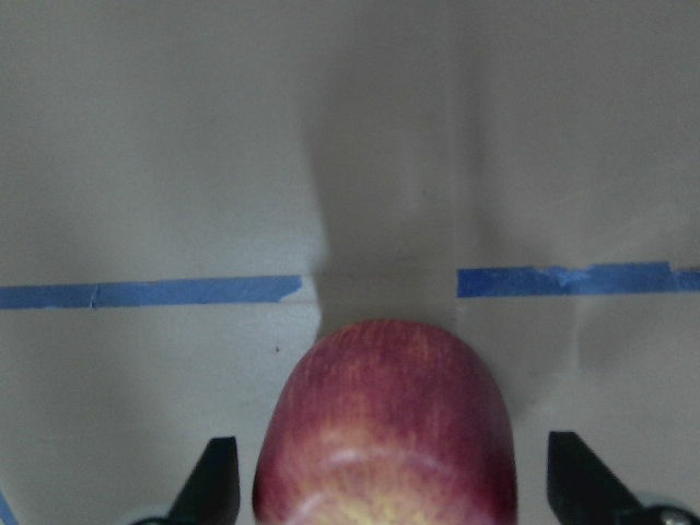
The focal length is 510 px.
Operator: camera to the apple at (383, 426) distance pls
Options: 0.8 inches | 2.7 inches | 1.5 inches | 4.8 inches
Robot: 4.8 inches
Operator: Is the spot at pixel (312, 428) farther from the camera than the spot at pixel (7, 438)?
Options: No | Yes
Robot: No
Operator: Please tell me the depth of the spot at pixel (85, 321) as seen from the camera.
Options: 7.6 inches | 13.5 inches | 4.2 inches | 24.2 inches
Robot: 7.6 inches
